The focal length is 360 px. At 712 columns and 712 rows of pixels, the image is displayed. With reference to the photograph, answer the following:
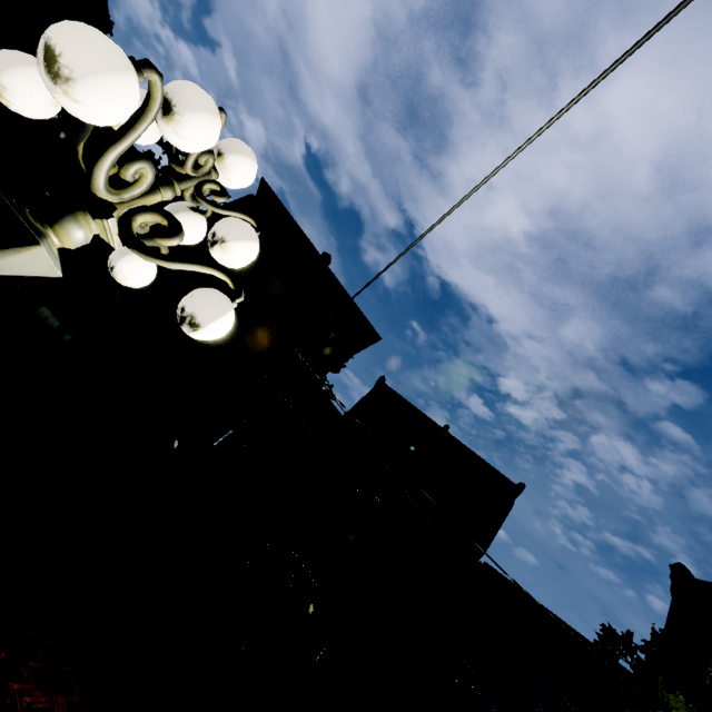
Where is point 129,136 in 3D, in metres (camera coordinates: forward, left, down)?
(1.33, 0.84, -0.82)

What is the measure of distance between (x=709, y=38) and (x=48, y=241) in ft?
429

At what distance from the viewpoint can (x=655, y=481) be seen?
7894 cm

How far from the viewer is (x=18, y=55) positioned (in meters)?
1.49

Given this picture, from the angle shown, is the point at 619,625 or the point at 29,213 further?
the point at 619,625

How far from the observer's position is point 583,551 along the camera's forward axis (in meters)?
77.4

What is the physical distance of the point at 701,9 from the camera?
255ft

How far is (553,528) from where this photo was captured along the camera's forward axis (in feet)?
262

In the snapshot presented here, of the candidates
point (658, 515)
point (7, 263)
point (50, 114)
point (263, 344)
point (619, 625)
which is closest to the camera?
point (7, 263)

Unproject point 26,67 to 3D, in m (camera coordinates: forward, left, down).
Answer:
(1.49, 1.38, -1.21)

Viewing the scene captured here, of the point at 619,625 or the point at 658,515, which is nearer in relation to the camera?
the point at 619,625

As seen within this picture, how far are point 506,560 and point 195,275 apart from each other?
88068 millimetres

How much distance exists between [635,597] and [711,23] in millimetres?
123559

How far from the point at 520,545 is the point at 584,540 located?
45.1 feet

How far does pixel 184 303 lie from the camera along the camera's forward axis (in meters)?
1.58

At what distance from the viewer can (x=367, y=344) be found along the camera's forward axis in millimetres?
22844

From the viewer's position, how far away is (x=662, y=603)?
7044 centimetres

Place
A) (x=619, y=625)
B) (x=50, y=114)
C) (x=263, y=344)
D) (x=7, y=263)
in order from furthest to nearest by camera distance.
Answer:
(x=619, y=625) > (x=263, y=344) > (x=50, y=114) > (x=7, y=263)

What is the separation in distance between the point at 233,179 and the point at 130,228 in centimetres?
58

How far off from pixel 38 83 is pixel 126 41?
11336cm

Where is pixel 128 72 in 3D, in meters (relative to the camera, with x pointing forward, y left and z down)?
(1.07, 0.68, -0.85)

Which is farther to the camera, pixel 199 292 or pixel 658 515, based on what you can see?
pixel 658 515

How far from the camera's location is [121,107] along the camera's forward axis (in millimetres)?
1096
